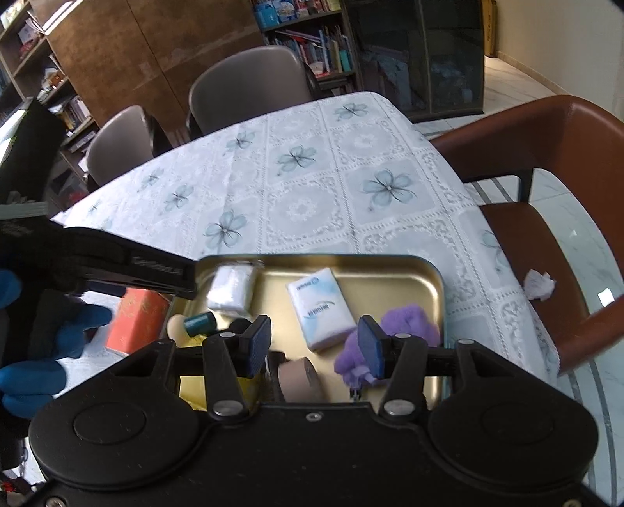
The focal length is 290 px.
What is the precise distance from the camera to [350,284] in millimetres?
317

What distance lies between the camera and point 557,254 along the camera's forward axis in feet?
1.822

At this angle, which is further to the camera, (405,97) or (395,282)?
(405,97)

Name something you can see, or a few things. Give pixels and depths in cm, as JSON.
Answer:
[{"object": "beige tape roll", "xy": [298, 380], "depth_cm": 22.4}, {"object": "gold metal tray", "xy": [435, 281], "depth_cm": 27.6}, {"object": "white cotton packet", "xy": [232, 291], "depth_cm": 31.8}, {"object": "tissue pack", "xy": [320, 308], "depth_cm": 28.0}, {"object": "brown chair", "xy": [534, 237], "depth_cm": 60.4}]

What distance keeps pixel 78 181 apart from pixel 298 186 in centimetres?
261.9

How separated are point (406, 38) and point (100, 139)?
1.751m

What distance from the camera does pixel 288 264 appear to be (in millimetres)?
337

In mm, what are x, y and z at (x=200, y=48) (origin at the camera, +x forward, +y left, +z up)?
(1173, 601, 1091)

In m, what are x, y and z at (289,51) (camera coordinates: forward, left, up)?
(0.923, 0.095, 0.785)

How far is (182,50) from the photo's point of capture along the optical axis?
1.151m

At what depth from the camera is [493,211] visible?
68.4cm

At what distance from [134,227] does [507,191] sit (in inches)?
61.11

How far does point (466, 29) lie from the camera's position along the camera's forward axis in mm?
1178

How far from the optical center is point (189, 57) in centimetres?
119.9

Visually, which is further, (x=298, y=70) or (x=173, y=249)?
(x=298, y=70)

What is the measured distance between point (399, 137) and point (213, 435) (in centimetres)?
50.1

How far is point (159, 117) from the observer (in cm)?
143.6

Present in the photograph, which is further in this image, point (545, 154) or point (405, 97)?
point (405, 97)
